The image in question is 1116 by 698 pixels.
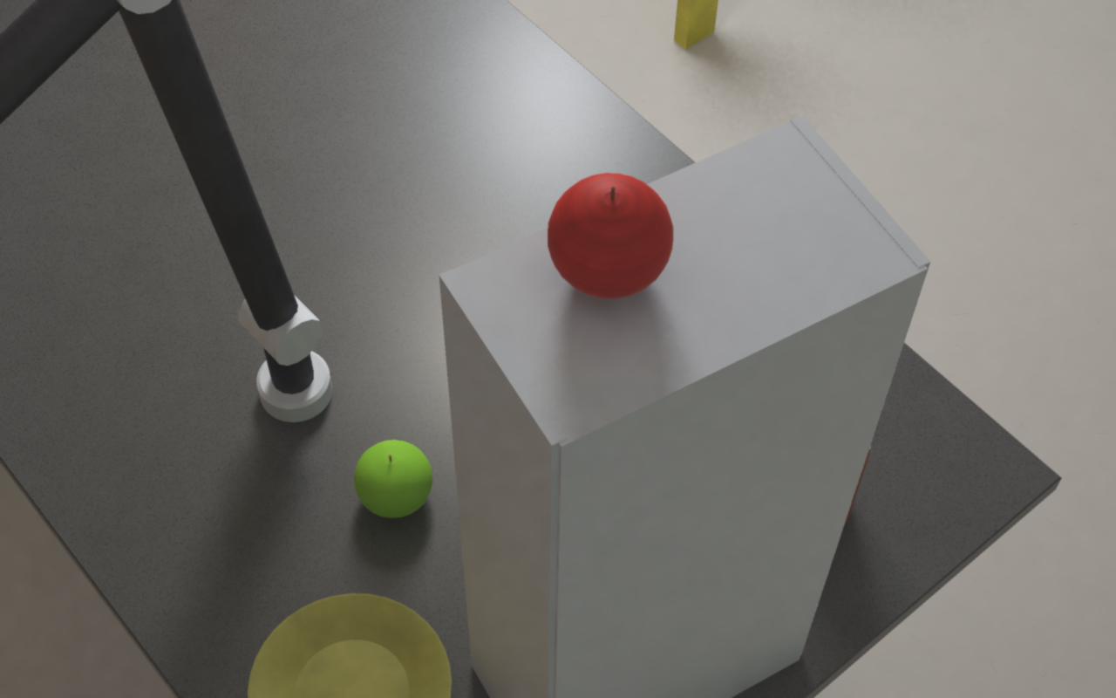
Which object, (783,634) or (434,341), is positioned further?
(434,341)

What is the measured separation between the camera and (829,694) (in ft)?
8.433

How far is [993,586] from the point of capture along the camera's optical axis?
8.791 ft

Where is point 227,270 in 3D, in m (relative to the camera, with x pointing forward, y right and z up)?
(1.918, -0.392, 0.094)

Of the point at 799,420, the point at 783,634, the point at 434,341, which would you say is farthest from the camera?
the point at 434,341

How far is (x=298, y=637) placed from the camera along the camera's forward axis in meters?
1.640

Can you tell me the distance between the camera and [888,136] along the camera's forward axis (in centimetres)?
323.8

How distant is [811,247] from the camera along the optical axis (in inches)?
43.82

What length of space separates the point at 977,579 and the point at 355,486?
4.463ft

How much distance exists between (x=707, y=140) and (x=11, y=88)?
212.9 centimetres

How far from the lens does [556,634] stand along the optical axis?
125.6cm

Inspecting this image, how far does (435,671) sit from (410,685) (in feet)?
0.098

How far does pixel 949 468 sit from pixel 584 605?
0.677 m

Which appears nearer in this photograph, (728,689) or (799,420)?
(799,420)

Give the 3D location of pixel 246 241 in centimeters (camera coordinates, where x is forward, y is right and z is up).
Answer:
(153.8, -29.6, 10.2)

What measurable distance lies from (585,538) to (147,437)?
2.614 feet

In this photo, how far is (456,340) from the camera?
1.129 meters

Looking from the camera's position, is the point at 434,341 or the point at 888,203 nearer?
the point at 434,341

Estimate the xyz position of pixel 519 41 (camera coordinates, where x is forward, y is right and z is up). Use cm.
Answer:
(213.6, -5.1, 40.6)

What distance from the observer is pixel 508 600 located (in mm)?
1339

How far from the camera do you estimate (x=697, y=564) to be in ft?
4.260

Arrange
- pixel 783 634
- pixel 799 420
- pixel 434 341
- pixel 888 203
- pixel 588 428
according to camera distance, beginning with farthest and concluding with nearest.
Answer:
pixel 888 203, pixel 434 341, pixel 783 634, pixel 799 420, pixel 588 428

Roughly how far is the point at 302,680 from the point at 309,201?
2.051 ft
